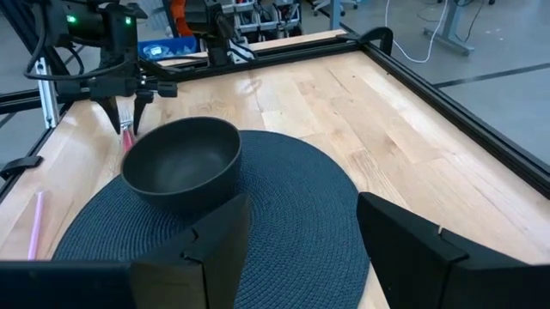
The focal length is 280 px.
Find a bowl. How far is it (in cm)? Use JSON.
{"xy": [180, 168], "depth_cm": 40.0}
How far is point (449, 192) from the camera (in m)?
0.35
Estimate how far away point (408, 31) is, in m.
3.21
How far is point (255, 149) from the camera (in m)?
0.45
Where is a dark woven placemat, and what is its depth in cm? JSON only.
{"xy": [304, 271], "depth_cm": 28.8}
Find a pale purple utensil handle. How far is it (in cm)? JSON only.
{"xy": [35, 234], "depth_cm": 36.1}
